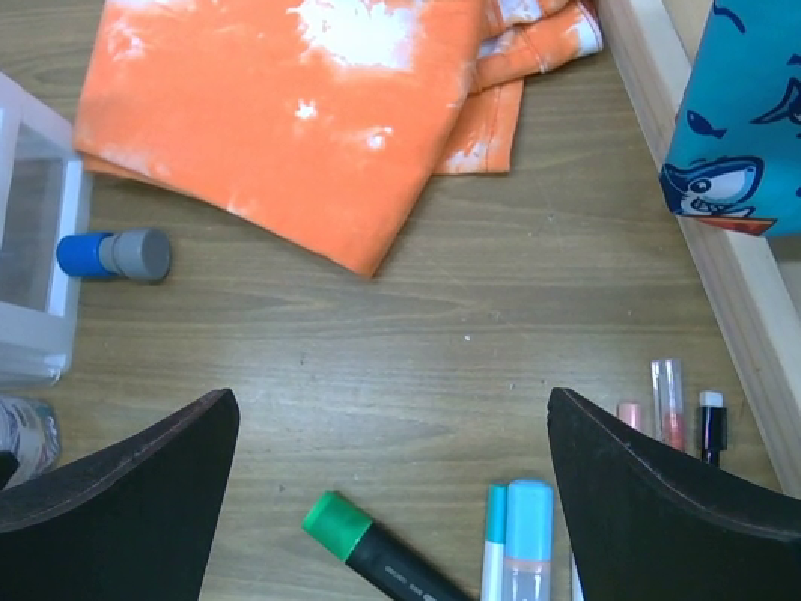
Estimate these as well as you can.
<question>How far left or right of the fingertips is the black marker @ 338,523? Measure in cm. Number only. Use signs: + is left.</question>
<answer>3.5</answer>
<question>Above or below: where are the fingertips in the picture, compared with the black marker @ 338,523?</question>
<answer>above</answer>
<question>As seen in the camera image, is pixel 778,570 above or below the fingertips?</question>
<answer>below</answer>
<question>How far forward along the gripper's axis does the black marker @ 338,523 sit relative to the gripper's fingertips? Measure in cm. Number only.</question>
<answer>4.6</answer>
